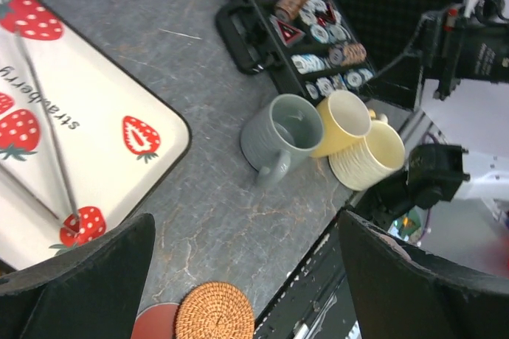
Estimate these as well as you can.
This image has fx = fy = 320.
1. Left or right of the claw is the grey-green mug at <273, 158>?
right
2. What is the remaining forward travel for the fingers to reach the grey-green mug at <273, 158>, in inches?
8.8 in
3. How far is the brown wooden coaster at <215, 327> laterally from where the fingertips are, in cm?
left: 3.8 cm
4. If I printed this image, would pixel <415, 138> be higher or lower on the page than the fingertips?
higher
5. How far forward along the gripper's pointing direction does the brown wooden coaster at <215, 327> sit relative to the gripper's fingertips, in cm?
2.1 cm
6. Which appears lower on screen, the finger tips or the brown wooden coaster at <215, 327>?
the brown wooden coaster at <215, 327>
